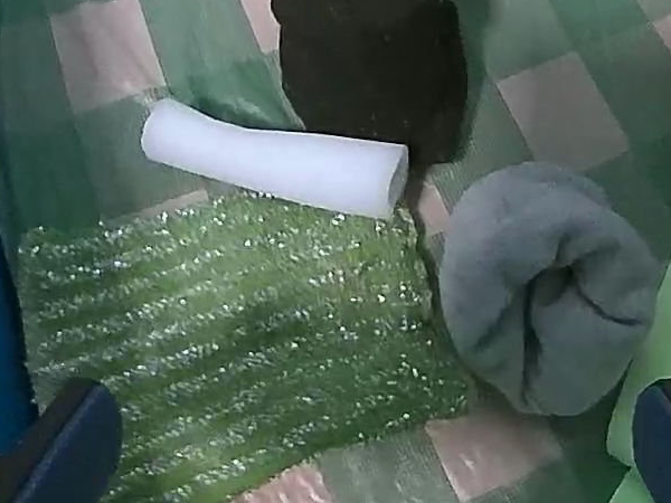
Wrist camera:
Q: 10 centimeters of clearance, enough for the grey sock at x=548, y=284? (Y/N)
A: Y
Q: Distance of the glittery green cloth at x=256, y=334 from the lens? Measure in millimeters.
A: 160 millimeters
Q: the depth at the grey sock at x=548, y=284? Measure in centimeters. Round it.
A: 15 centimeters
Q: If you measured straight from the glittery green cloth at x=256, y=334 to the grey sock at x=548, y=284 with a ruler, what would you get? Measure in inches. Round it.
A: 3 inches
